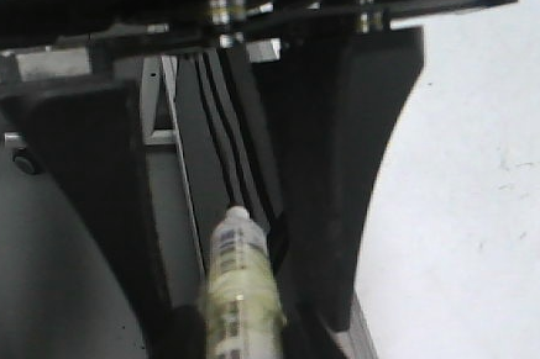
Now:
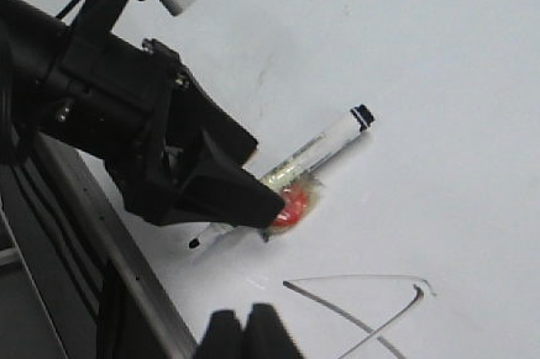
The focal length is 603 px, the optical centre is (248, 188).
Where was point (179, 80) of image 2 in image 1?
moved
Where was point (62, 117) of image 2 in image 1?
moved
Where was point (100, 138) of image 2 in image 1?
moved
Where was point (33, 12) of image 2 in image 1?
moved
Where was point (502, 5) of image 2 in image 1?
out of view
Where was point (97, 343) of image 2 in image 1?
hidden
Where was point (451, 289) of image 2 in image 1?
out of view
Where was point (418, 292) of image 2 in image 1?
out of view
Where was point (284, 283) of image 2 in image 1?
out of view
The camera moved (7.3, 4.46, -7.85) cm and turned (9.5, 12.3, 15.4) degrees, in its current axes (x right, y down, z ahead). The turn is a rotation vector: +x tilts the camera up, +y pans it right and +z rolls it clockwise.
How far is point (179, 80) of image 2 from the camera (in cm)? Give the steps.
Same point in image 1: it moved, so can't triangulate
Depth ≈ 30.4 cm
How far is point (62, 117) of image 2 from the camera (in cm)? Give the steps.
Same point in image 1: it moved, so can't triangulate
Depth ≈ 27.5 cm
